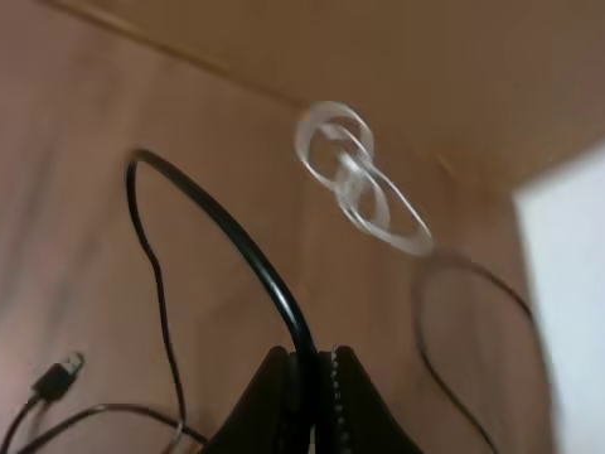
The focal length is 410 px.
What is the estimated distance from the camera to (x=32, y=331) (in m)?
0.310

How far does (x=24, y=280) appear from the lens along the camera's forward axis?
1.053ft

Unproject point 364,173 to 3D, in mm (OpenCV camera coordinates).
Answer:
(79, -68, 517)

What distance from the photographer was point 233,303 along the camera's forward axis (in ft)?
1.260

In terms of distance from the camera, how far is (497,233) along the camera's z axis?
0.594m

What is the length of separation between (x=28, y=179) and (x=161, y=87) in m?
0.166

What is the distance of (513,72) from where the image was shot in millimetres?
483

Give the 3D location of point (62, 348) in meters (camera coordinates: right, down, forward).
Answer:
(-0.182, 0.093, 0.314)

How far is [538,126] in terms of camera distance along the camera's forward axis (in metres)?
0.535

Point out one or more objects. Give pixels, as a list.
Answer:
- black cable [228, 227]

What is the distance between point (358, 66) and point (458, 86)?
0.129 metres

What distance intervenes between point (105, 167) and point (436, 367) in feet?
1.317

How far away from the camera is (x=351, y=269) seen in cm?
45.6

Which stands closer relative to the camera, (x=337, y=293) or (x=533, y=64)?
(x=337, y=293)

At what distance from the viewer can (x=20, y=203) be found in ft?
1.120

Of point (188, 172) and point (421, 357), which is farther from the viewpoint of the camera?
point (421, 357)

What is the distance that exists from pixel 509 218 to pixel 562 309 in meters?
0.166

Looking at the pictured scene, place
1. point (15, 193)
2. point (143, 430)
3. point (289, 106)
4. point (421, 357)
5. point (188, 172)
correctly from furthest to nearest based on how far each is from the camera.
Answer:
point (289, 106)
point (421, 357)
point (188, 172)
point (15, 193)
point (143, 430)
